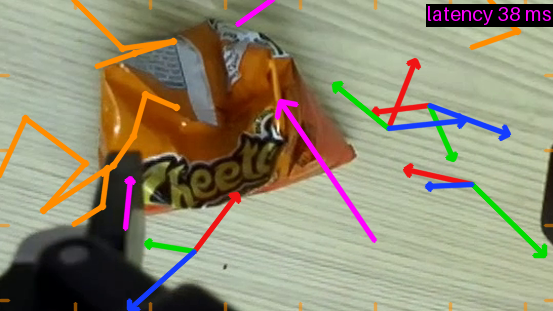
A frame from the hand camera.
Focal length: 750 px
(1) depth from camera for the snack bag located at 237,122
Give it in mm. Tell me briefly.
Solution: Roughly 259 mm from the viewpoint.
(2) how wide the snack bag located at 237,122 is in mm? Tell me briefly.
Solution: Roughly 79 mm.
